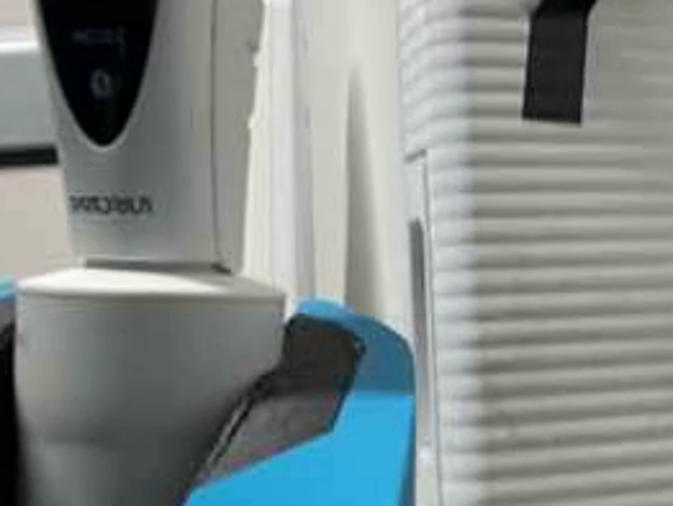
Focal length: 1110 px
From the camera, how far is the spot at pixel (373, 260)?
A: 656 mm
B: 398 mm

B

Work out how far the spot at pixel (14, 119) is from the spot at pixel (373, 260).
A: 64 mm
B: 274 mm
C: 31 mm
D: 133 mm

D

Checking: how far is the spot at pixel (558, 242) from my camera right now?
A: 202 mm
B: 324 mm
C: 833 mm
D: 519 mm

B

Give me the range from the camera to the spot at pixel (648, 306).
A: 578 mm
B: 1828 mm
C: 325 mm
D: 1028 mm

C

